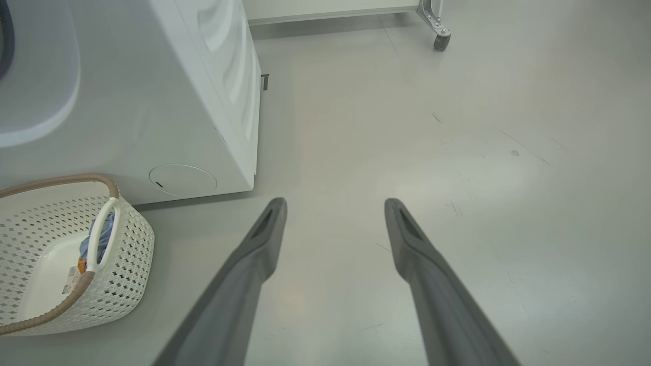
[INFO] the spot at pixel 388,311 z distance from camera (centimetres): 40.0
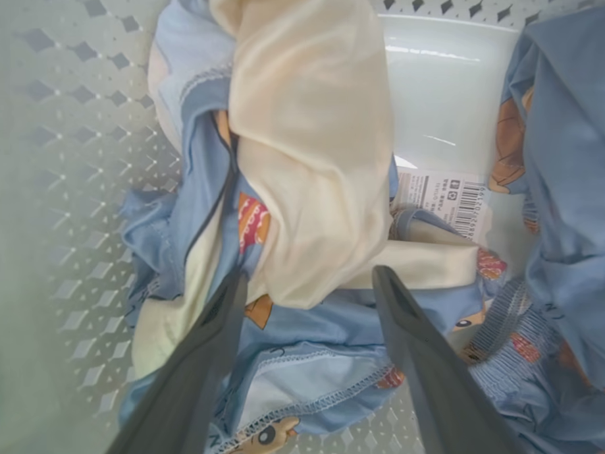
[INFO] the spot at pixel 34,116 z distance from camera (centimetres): 9.2
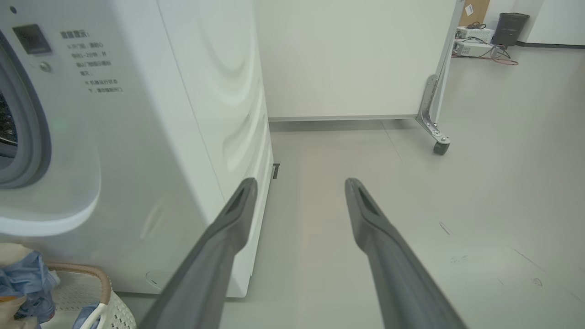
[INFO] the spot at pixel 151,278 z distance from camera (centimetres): 36.9
